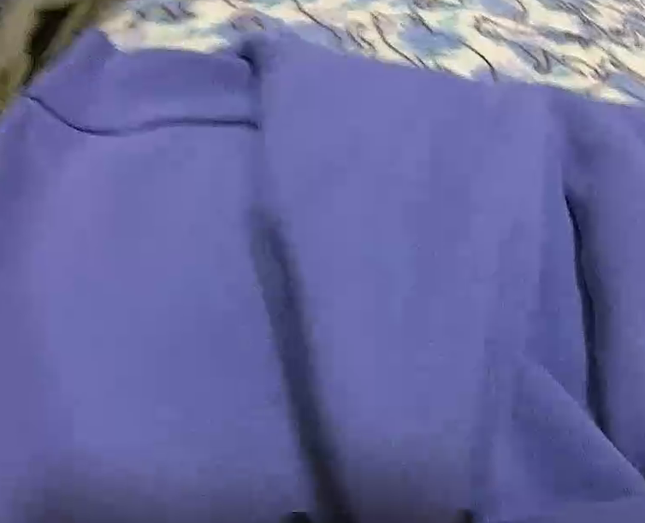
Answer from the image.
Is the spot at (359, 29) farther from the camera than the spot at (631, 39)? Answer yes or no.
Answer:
no
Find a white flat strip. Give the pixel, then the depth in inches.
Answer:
I don't see any white flat strip in this image.
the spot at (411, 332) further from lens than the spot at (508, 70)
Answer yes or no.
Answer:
no
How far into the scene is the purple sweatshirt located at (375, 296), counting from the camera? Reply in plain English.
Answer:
Estimated at 5.7 inches.
